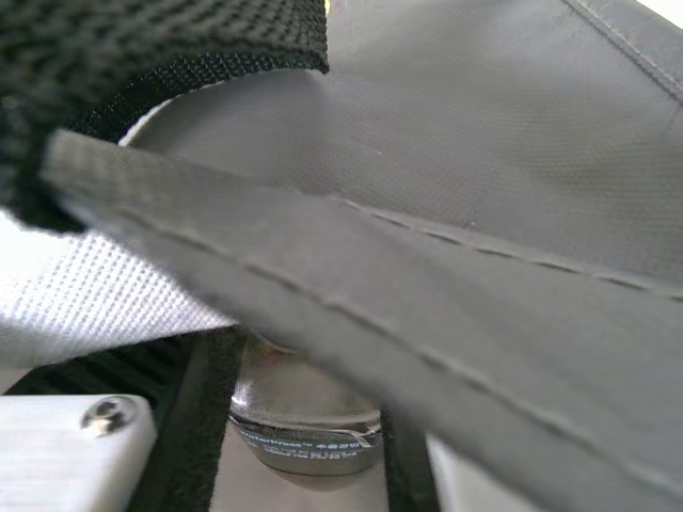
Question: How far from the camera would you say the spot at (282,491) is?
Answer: Maybe 0.221 metres.

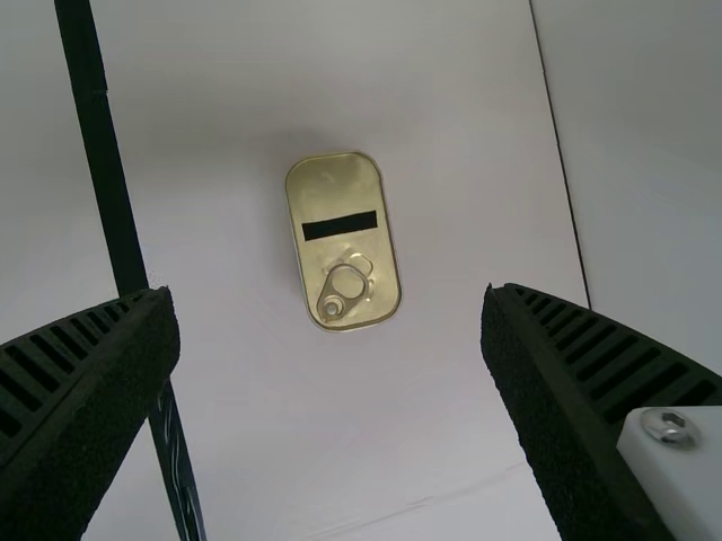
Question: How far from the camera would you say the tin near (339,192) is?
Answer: Maybe 0.252 metres.

